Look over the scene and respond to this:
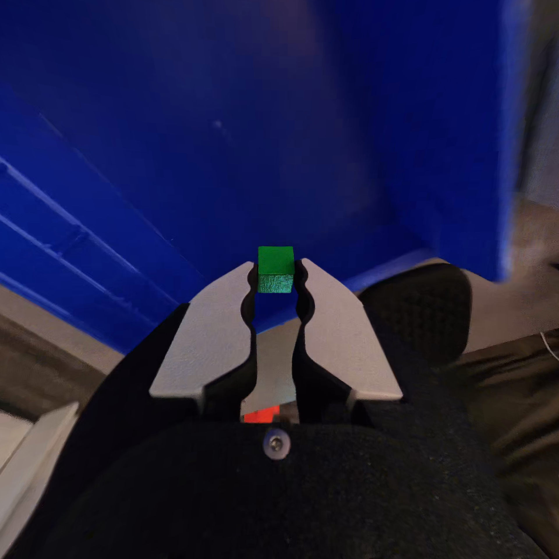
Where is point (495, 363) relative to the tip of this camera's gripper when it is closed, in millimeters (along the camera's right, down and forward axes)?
(347, 143, 231)

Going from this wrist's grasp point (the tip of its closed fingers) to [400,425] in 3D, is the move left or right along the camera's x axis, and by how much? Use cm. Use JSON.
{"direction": "right", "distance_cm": 3.0}

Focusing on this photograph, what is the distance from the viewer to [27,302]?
249 millimetres

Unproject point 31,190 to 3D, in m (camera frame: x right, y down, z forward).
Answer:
(-0.140, -0.050, 0.132)

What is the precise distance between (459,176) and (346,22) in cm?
10.4

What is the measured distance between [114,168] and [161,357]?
0.169 m

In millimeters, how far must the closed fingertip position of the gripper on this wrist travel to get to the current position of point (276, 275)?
20

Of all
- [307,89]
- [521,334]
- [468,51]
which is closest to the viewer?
[468,51]

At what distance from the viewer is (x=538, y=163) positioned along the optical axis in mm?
176

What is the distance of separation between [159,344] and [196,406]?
0.026 meters

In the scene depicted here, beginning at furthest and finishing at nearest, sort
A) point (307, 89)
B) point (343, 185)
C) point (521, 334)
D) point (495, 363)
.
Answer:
point (495, 363)
point (521, 334)
point (343, 185)
point (307, 89)

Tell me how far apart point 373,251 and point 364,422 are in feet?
0.521

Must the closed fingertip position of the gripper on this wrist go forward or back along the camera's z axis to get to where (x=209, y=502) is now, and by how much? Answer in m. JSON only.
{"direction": "back", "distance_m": 0.102}

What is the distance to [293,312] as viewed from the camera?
20.5cm

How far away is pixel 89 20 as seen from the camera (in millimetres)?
127

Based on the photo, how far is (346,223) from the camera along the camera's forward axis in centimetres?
20.8

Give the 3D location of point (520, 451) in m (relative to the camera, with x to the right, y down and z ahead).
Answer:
(0.319, 0.229, 0.311)

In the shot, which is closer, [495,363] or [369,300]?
[369,300]

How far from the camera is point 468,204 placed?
0.116m

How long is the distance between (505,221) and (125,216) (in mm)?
233

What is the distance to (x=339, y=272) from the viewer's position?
0.655 feet

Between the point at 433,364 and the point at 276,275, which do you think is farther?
the point at 433,364

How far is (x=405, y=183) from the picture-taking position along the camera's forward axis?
0.159 meters

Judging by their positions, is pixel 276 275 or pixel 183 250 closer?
pixel 276 275

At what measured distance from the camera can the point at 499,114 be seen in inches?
3.13

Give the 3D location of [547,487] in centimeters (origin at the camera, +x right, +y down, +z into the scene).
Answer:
(31.9, 24.7, 27.9)

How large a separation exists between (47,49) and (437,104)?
0.210 m
